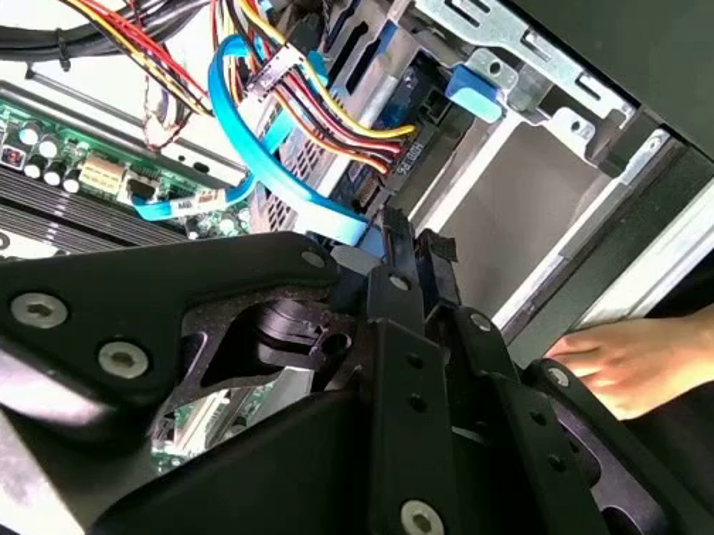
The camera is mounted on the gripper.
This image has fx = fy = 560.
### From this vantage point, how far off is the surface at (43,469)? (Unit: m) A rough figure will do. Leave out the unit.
0.06

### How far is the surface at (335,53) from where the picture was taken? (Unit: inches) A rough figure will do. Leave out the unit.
9

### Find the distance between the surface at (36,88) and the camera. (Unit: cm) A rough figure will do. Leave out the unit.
28

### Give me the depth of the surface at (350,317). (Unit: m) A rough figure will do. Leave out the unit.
0.11

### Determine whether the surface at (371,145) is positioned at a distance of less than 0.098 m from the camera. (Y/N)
N

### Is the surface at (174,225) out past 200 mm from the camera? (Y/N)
Y

